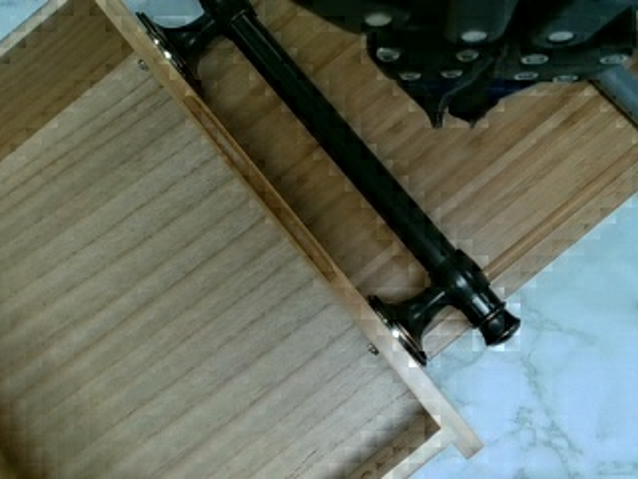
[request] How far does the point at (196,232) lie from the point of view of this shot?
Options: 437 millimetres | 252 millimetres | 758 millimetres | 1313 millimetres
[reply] 437 millimetres
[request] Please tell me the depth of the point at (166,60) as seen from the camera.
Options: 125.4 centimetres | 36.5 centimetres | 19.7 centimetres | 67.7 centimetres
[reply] 36.5 centimetres
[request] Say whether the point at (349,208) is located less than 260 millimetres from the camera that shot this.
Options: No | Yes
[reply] No
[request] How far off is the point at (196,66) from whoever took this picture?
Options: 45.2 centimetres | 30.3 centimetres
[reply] 45.2 centimetres
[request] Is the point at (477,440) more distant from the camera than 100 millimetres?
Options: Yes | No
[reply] Yes
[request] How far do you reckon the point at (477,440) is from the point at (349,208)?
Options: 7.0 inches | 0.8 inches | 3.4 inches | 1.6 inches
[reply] 7.0 inches
